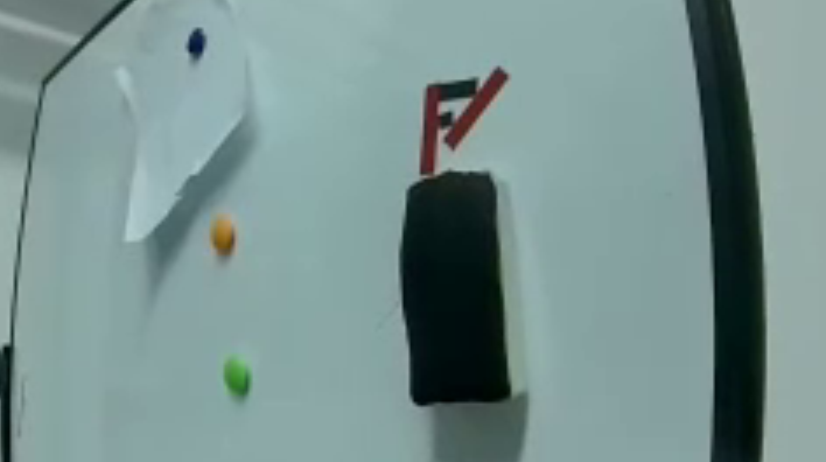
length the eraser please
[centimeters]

Best guess, 11.4 cm.

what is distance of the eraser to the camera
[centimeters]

Depth: 24.7 cm.

